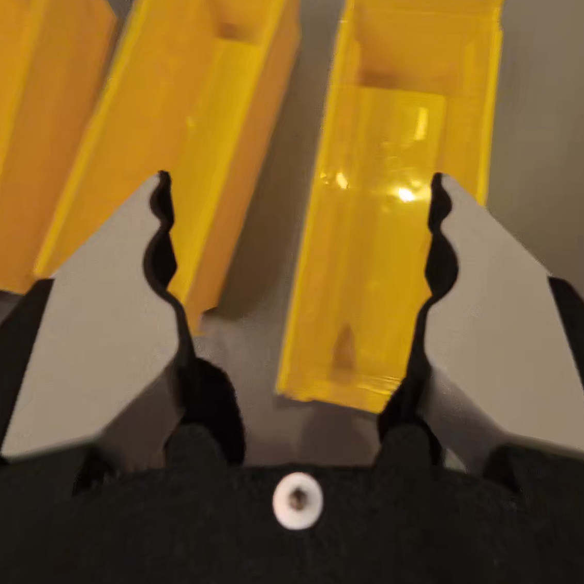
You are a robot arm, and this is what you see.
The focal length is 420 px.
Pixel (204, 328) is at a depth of 372 millimeters.
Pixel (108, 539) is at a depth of 53 millimeters.
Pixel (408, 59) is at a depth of 315 millimeters.
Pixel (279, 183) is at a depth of 363 millimeters.
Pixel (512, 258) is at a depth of 91 millimeters.
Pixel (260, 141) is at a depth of 336 millimeters.
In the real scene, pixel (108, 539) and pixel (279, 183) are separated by 335 millimeters, point to point.
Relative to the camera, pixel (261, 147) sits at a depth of 347 millimeters.
